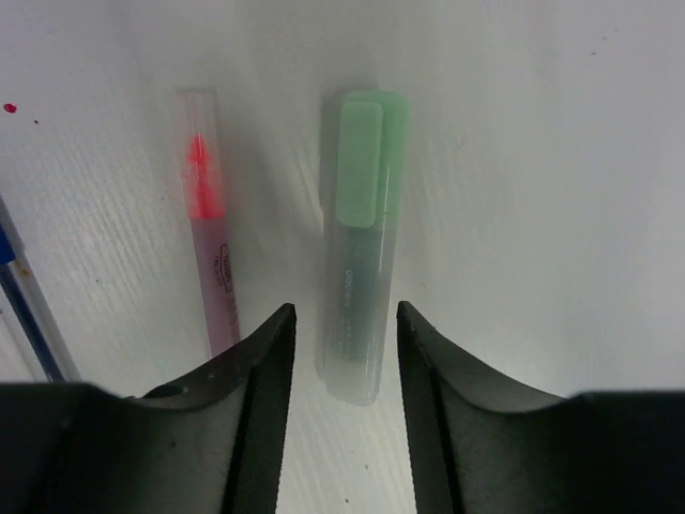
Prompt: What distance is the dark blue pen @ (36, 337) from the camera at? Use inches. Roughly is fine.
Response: That's 5 inches.

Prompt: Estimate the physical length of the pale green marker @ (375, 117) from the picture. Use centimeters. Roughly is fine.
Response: I'd say 13 centimeters.

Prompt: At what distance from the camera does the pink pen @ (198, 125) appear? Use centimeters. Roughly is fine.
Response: 14 centimeters, roughly.

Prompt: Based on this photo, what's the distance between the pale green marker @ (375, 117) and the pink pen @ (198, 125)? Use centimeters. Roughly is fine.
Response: Just about 6 centimeters.

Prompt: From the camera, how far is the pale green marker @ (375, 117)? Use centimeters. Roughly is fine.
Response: It's roughly 15 centimeters from the lens.

